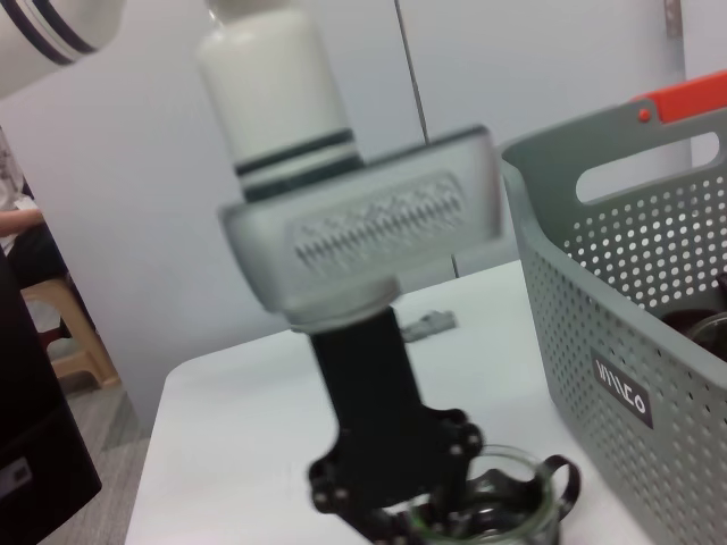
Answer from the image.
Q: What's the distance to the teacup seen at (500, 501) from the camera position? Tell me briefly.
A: The distance from the camera to the teacup seen at (500, 501) is 38.4 centimetres.
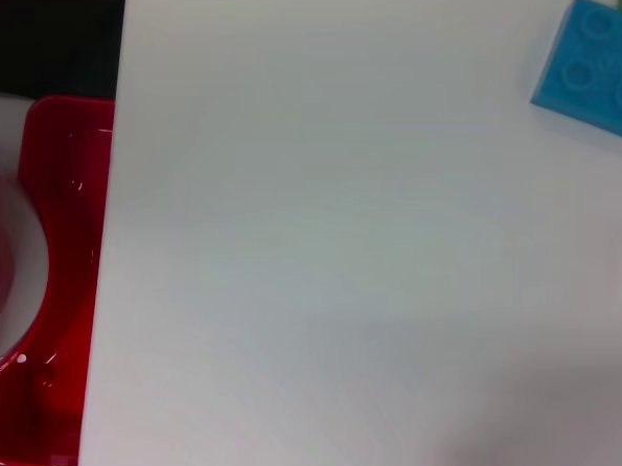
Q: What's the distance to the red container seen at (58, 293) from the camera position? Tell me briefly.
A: The distance from the camera to the red container seen at (58, 293) is 63.1 centimetres.
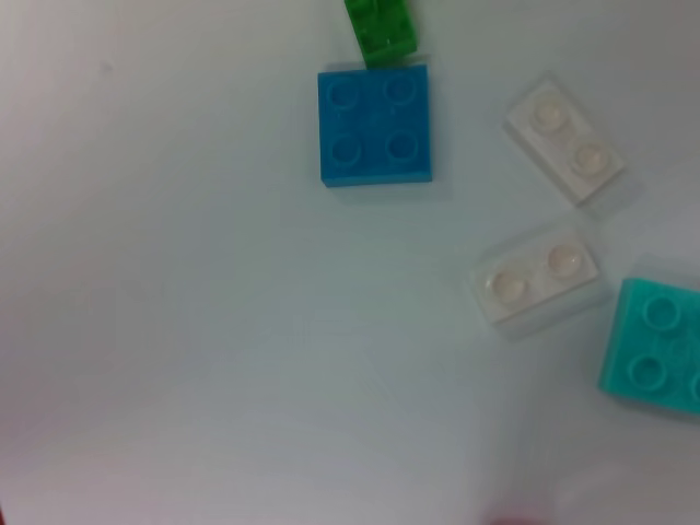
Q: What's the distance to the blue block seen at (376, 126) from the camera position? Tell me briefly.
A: The distance from the camera to the blue block seen at (376, 126) is 18.3 centimetres.
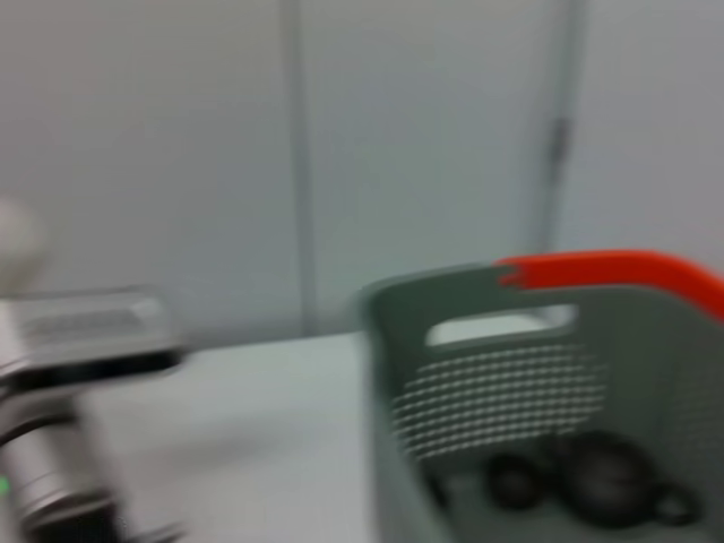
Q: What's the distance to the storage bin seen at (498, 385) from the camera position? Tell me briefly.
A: The distance from the camera to the storage bin seen at (498, 385) is 51.7 centimetres.
